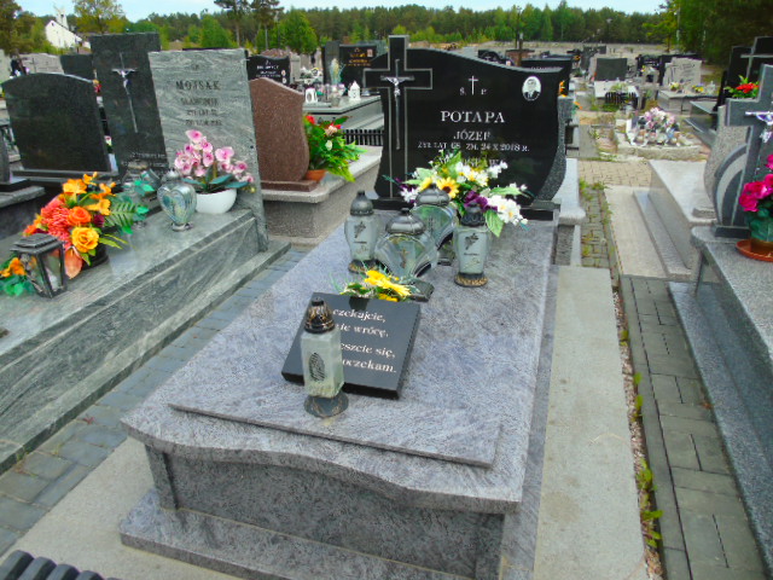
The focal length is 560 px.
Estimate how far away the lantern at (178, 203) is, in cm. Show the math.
Edges: (164, 174), (191, 227)
Actual size ≈ 35.6 cm
Size in pixels = √((191 − 164)² + (227 − 174)²) = 59 px
Distance from the camera = focal length × actual size / size in pixels = 560 × 35.6 / 59 = 337.9 cm
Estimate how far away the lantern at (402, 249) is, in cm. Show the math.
Edges: (379, 237), (433, 292)
Actual size ≈ 31.0 cm
Size in pixels = √((433 − 379)² + (292 − 237)²) = 77 px
Distance from the camera = focal length × actual size / size in pixels = 560 × 31.0 / 77 = 225.5 cm
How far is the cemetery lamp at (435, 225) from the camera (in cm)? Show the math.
Edges: (417, 195), (452, 261)
Actual size ≈ 35.0 cm
Size in pixels = √((452 − 417)² + (261 − 195)²) = 75 px
Distance from the camera = focal length × actual size / size in pixels = 560 × 35.0 / 75 = 261.3 cm
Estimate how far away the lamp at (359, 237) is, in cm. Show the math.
Edges: (360, 191), (363, 271)
Actual size ≈ 35.4 cm
Size in pixels = √((363 − 360)² + (271 − 191)²) = 80 px
Distance from the camera = focal length × actual size / size in pixels = 560 × 35.4 / 80 = 247.8 cm
